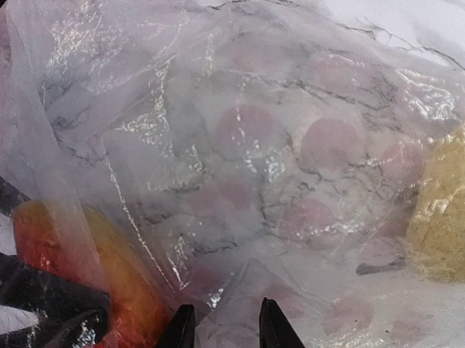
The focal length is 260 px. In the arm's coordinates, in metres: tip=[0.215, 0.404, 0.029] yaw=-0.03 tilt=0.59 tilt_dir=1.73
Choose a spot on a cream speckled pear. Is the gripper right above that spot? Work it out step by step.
Cream speckled pear: at (438, 248)
Where the gripper would land: (231, 297)
Gap right in the picture: about 0.109 m
Gap up in the picture: about 0.016 m
Picture right, in the arm's axes = (cos(yaw), sin(yaw)) = (cos(-0.03), sin(-0.03)) = (1.000, -0.030)
Picture up, in the arm's axes = (-sin(yaw), cos(yaw)) = (0.030, 1.000)
Move = gap right * picture right + gap up * picture up = 0.109 * (1.000, -0.030) + 0.016 * (0.030, 1.000) = (0.109, 0.013) m
New position = tip + move = (0.215, 0.404) + (0.109, 0.013) = (0.324, 0.417) m
Length of the move = sqrt(0.109^2 + 0.013^2) = 0.110 m
Lined up (within 0.02 m)? 0.110 >= 0.02, so no
